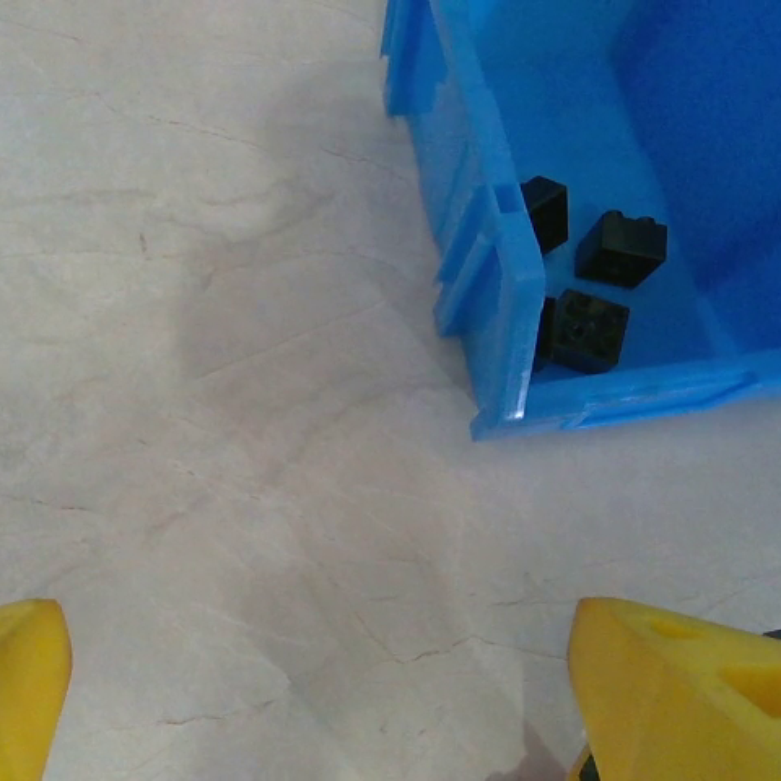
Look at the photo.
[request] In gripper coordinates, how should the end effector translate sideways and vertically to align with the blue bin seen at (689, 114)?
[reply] It's 18.3cm right and 5.9cm up.
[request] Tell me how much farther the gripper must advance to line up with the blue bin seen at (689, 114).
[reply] Estimated 26.8cm.
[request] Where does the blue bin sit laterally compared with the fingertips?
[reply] About 18.3cm right.
